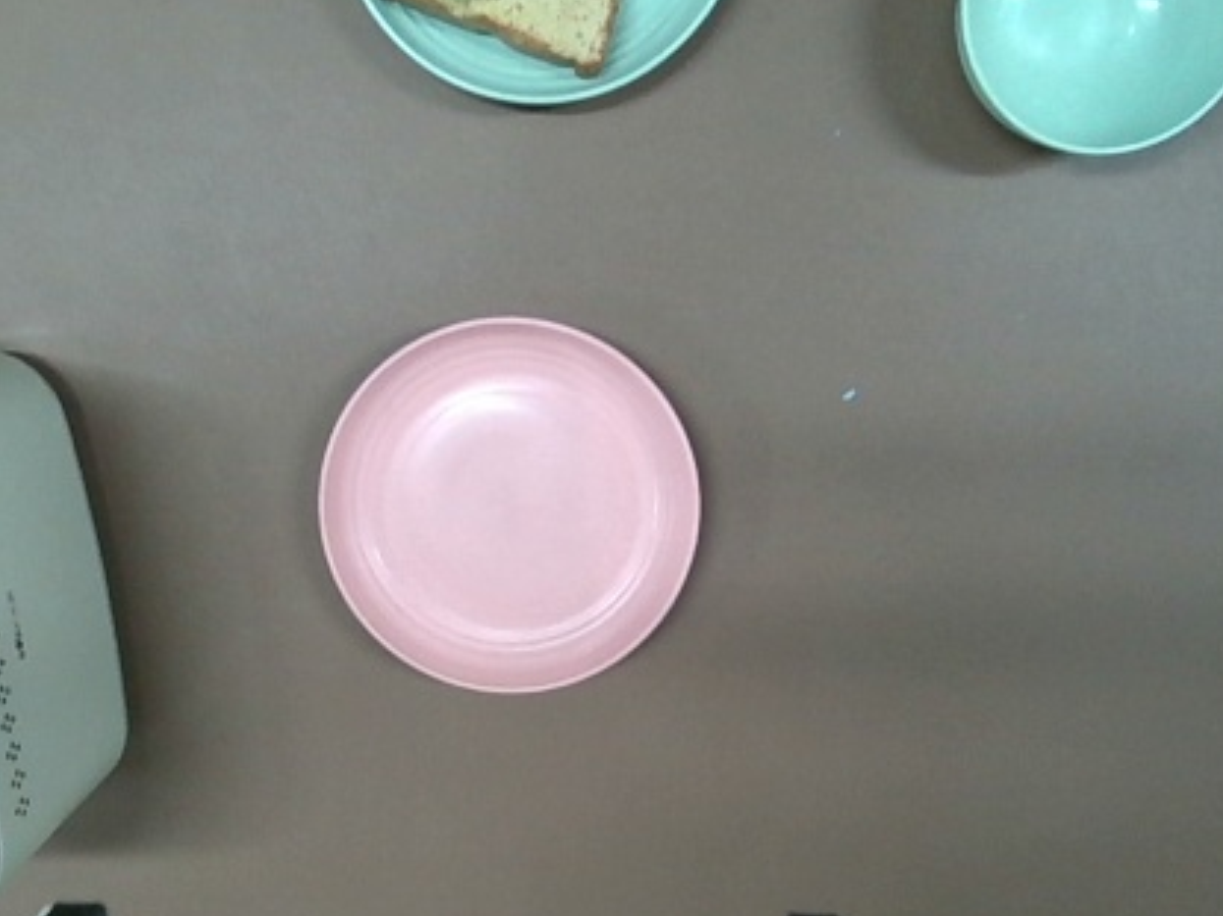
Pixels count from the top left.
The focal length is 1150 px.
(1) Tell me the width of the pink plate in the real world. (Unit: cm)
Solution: Best guess: 20.1 centimeters.
